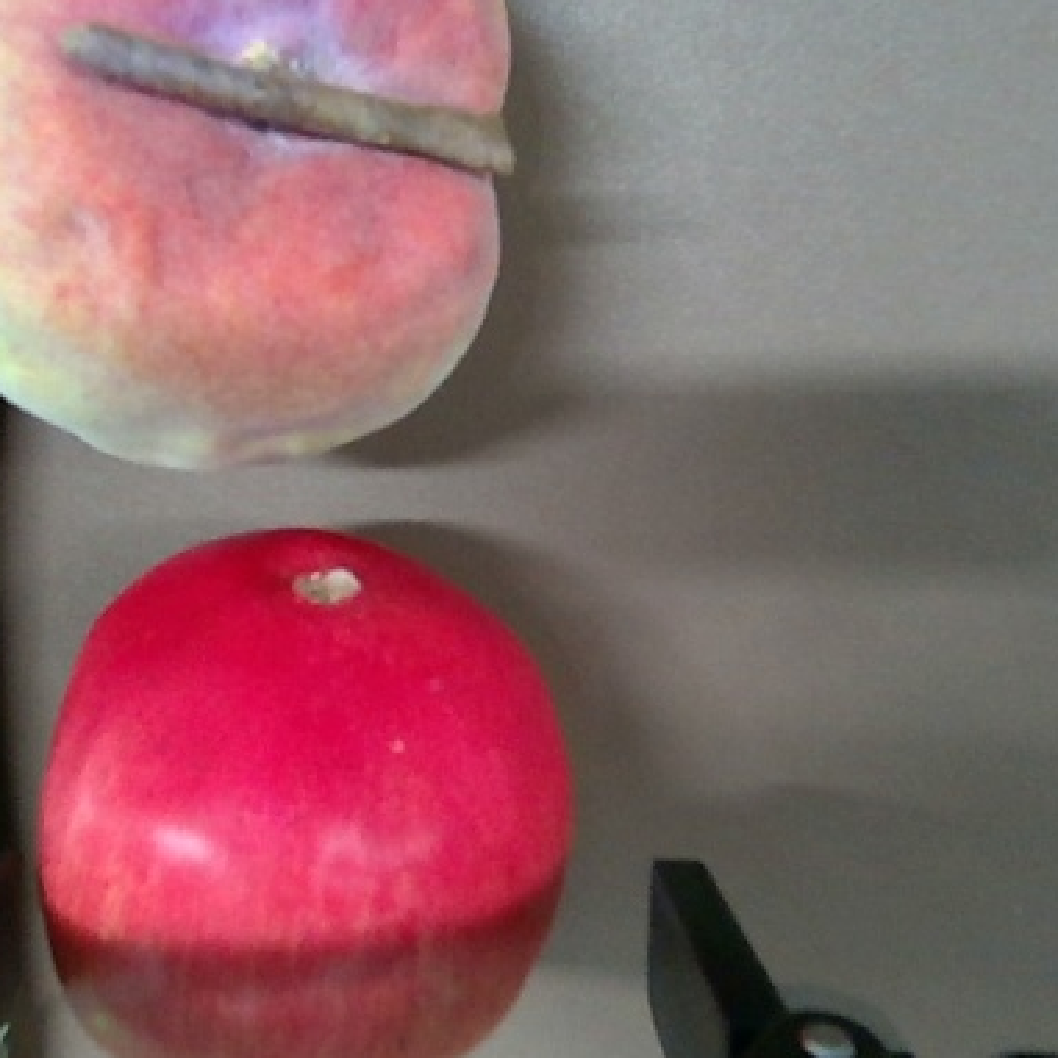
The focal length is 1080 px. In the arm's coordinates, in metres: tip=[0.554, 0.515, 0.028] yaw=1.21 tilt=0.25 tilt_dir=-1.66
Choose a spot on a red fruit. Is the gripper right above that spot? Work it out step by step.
Red fruit: at (304, 792)
Spot straight below the gripper: (344, 881)
Offset right in the picture ~ 0.008 m (measured parallel to the ground, though from here the point appears left of the landing spot)
Offset up in the picture ~ 0.033 m
Picture right, in the arm's axes = (cos(yaw), sin(yaw)) = (cos(1.21), sin(1.21)) = (0.353, 0.936)
Picture up, in the arm's axes = (-sin(yaw), cos(yaw)) = (-0.936, 0.353)
Move = offset right * picture right + offset up * picture up = 0.008 * (0.353, 0.936) + 0.033 * (-0.936, 0.353) = (-0.028, 0.019) m
Target = tip + move = (0.554, 0.515) + (-0.028, 0.019) = (0.526, 0.534) m
Length of the move = sqrt((-0.028)**2 + 0.019**2) = 0.034 m
Lined up (within 0.02 m)? 0.034 >= 0.02, so no
